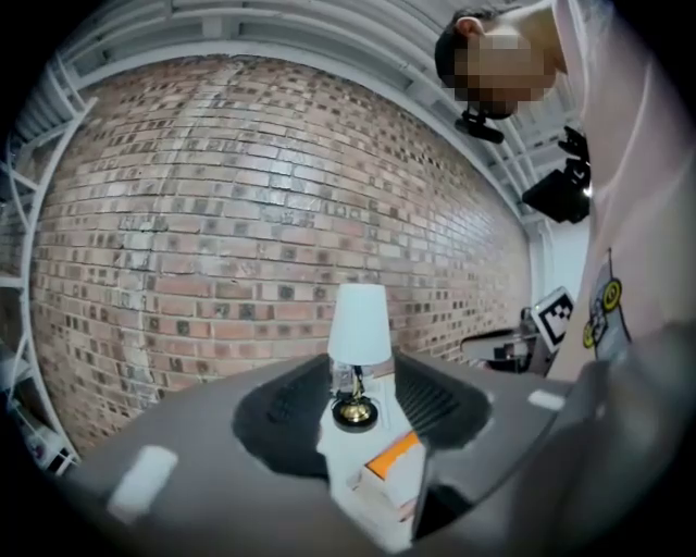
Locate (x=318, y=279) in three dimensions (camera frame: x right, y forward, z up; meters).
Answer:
(-0.100, 0.519, -0.006)

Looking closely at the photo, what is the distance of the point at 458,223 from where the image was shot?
2.918ft

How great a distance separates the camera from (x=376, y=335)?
344mm

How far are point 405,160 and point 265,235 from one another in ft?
2.494

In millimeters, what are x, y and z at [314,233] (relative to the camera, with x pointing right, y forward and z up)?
(-112, 518, 143)

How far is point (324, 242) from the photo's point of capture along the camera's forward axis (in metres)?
0.531

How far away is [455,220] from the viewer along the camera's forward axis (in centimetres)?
87.4

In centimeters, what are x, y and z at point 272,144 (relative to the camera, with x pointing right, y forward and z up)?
(-26.9, 45.0, 46.6)

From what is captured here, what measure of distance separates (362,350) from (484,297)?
4.024 ft

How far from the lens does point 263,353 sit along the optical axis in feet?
1.421

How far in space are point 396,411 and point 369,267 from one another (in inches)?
19.12

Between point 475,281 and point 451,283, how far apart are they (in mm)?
332

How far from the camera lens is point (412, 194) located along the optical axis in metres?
0.720

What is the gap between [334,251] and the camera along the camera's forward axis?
0.546 meters

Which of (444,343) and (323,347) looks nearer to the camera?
(323,347)

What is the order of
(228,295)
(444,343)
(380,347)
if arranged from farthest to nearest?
1. (444,343)
2. (228,295)
3. (380,347)

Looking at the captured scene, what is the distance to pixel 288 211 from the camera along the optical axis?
481 mm

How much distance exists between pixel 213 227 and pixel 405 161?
2.868ft

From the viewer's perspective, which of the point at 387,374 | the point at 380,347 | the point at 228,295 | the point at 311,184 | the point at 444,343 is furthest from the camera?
the point at 444,343

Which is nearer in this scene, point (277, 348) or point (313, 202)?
point (277, 348)

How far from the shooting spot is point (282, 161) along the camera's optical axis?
46.8cm

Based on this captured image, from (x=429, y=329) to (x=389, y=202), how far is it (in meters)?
0.617

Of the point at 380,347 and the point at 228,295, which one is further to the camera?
the point at 228,295
